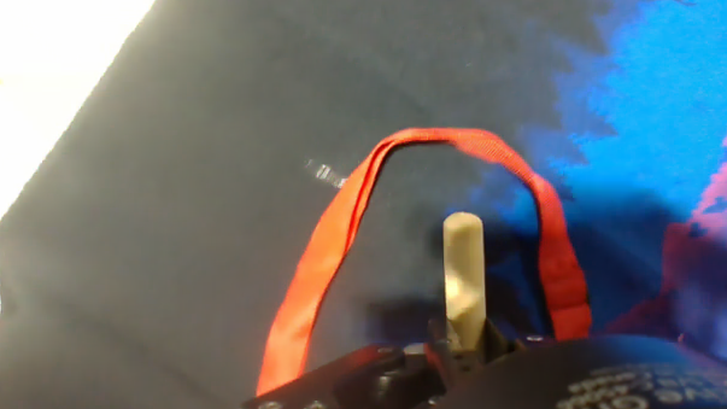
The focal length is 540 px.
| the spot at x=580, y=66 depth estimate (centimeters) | 33.4 |
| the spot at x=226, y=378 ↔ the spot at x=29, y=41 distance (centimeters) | 24.1 |
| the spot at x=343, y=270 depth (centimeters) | 34.1 |
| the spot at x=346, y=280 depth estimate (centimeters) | 34.1 |
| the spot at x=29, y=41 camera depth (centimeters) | 34.2 |
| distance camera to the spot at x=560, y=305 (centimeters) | 33.1 |
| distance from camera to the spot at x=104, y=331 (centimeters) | 34.6 |
